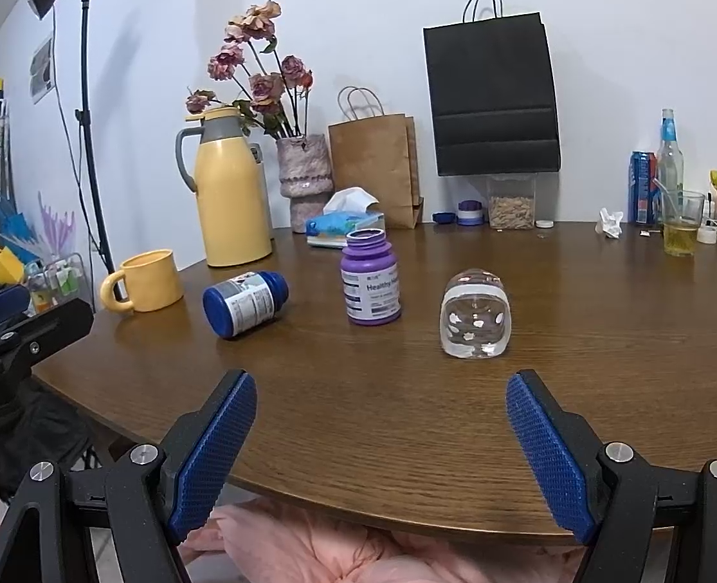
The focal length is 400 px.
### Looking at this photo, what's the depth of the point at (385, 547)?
33.9 centimeters

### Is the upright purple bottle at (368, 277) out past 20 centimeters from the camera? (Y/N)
Y

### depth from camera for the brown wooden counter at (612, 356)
30.7 centimeters

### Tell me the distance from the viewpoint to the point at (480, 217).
85.3 centimeters

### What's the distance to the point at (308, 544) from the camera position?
33.6 centimeters

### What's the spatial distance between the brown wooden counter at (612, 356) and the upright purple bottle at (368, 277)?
25.9 centimeters

